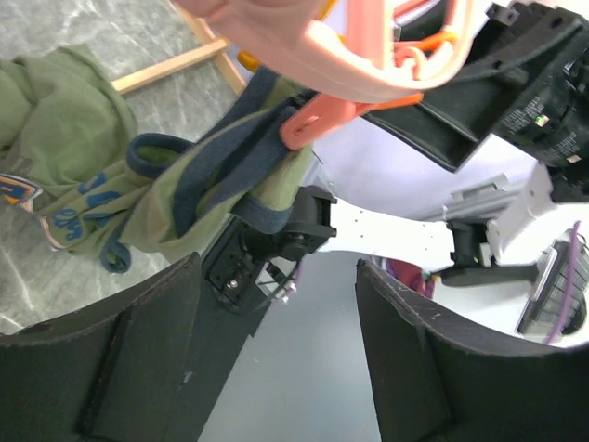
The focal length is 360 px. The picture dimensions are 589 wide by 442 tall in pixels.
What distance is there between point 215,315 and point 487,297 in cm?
79.6

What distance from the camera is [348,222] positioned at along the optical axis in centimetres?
47.4

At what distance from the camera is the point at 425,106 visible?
0.717 feet

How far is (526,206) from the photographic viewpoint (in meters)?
0.421

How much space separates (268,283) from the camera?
0.555m

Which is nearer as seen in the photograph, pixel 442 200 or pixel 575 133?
pixel 575 133

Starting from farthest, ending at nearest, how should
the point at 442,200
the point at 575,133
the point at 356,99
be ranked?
the point at 442,200 > the point at 575,133 > the point at 356,99

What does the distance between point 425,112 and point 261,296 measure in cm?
38.7

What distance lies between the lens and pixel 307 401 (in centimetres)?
55.9

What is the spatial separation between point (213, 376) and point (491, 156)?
60.5 centimetres

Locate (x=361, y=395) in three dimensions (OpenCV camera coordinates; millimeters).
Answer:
(124, 321, 666)

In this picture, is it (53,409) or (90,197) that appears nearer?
(53,409)

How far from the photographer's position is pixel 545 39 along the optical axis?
192 mm

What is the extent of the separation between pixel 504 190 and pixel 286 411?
545mm

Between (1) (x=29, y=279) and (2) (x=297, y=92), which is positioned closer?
(2) (x=297, y=92)

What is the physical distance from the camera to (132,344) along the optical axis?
0.087 meters

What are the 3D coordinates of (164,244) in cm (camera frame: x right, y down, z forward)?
(-8.1, 1.5, 22.6)

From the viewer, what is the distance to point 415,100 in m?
0.214

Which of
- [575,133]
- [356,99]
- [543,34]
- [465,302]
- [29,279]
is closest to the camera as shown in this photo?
[356,99]

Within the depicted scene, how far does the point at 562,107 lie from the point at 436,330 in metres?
0.269

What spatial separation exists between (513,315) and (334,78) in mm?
1112

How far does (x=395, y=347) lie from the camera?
0.091m

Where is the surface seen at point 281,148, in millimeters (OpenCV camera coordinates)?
(-7, -39, 197)
